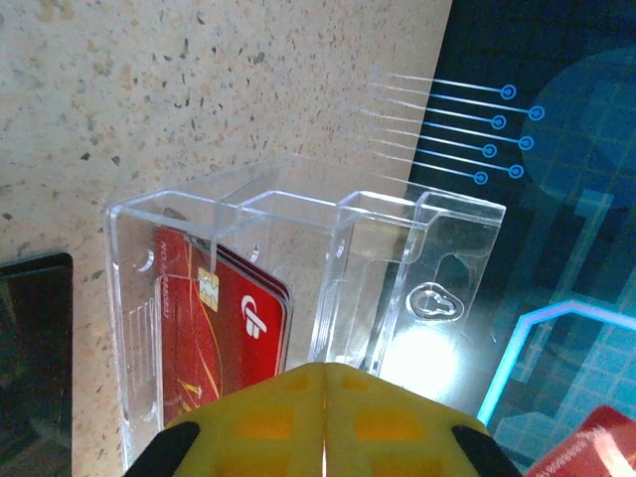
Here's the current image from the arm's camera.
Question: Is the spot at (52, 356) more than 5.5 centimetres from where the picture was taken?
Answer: yes

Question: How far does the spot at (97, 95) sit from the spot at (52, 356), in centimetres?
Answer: 6.5 centimetres

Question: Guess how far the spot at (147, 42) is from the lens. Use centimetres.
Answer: 9.6 centimetres

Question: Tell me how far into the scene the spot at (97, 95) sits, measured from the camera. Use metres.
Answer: 0.089 metres

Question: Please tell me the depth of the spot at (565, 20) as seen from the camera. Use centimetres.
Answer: 44.3 centimetres

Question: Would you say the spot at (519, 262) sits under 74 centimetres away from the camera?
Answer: yes

